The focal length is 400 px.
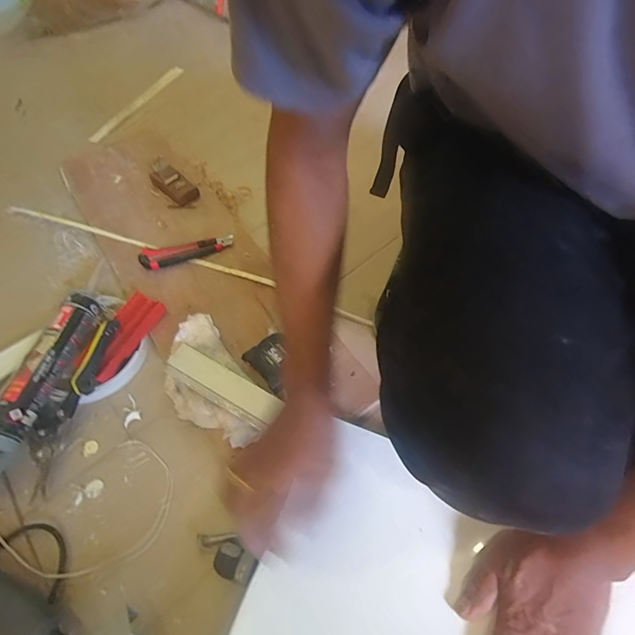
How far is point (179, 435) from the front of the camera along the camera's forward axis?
21.90 inches

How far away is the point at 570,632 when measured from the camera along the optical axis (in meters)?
0.36

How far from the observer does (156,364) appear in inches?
23.69

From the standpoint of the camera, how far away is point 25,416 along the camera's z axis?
1.665ft

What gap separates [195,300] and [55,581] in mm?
382

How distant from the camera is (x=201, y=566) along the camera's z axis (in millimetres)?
463

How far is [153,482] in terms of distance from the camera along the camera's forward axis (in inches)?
20.29

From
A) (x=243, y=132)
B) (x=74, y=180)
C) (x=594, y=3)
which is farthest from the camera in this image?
(x=243, y=132)

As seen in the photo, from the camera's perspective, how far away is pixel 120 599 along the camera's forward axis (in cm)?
44.3

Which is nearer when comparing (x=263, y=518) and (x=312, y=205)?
(x=312, y=205)

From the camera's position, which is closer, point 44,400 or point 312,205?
point 312,205

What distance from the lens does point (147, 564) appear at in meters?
0.46

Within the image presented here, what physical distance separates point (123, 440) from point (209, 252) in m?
0.33

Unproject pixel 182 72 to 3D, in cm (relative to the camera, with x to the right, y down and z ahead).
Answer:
(-37.7, -68.6, 109.9)

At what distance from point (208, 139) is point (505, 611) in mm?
1002

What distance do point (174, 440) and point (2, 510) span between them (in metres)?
0.21

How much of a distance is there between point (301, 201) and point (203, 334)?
295mm

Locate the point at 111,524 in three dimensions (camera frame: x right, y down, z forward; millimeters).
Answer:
(-247, 248, 486)

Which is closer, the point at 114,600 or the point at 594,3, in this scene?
the point at 594,3

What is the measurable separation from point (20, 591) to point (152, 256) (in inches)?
18.11

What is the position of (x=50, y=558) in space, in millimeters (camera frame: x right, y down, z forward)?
(-304, 273, 463)

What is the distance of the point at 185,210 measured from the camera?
760 millimetres

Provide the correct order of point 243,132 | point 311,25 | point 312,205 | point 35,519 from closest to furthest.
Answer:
point 311,25 → point 312,205 → point 35,519 → point 243,132
